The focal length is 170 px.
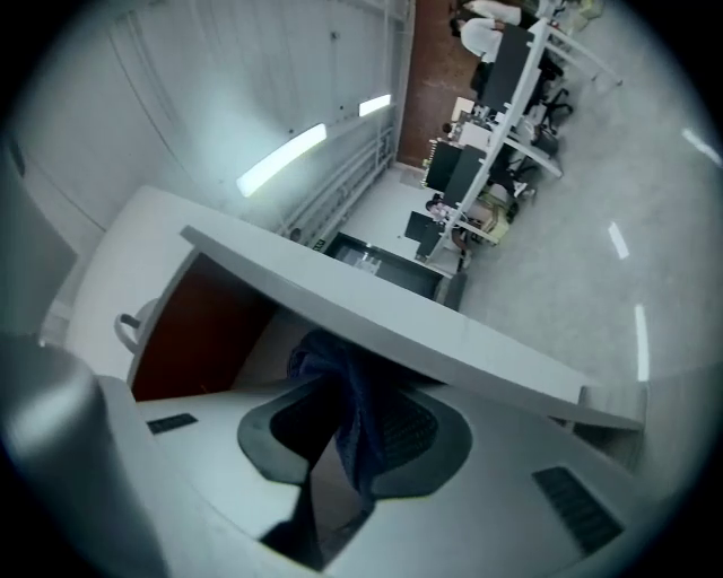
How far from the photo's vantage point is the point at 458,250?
2986 millimetres

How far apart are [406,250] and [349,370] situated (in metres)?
3.270

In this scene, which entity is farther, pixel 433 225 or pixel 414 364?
pixel 433 225

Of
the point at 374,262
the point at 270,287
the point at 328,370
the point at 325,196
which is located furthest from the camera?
the point at 374,262

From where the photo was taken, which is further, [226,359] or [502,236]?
[502,236]

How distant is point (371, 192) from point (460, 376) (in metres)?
4.236

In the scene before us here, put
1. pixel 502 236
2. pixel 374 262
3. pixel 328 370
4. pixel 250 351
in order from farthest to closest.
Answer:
1. pixel 374 262
2. pixel 502 236
3. pixel 250 351
4. pixel 328 370

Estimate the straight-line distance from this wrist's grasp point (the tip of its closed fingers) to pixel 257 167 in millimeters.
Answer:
1629

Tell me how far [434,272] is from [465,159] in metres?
1.980

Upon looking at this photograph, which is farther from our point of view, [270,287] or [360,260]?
[360,260]

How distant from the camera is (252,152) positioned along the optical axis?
1287mm

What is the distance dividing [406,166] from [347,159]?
1999 millimetres

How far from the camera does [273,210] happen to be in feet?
6.346

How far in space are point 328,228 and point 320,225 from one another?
162 mm

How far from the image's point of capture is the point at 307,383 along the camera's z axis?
0.268 ft

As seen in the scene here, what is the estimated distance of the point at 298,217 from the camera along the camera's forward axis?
7.879 ft

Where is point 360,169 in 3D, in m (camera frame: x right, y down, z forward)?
(-0.009, -2.484, 3.217)

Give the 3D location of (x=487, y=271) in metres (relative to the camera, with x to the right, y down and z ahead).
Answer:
(1.689, -0.201, 1.981)

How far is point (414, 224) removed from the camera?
2.449 meters

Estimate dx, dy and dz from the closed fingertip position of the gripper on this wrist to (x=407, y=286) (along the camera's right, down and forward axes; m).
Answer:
(0.819, -0.058, 2.853)

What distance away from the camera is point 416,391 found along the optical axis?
76 mm

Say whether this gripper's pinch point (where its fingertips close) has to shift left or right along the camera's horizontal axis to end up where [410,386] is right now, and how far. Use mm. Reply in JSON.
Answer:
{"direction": "right", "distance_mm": 33}

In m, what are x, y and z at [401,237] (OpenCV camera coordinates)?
(0.794, -0.967, 3.250)

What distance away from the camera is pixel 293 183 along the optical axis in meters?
1.981

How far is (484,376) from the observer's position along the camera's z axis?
0.069 m

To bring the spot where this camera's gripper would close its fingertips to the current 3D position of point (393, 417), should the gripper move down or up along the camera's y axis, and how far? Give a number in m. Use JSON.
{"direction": "down", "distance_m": 0.020}

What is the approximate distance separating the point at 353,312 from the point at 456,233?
3.194 m
